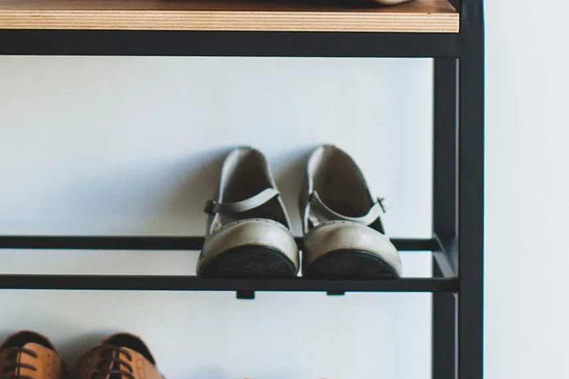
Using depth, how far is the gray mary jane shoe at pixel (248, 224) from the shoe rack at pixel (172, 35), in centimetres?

20 cm.

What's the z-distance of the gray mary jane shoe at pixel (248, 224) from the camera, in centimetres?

156 cm.

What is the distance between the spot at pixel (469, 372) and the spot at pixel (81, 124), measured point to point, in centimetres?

49 cm.

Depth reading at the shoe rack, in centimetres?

149 cm.

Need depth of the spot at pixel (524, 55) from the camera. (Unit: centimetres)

175 cm.

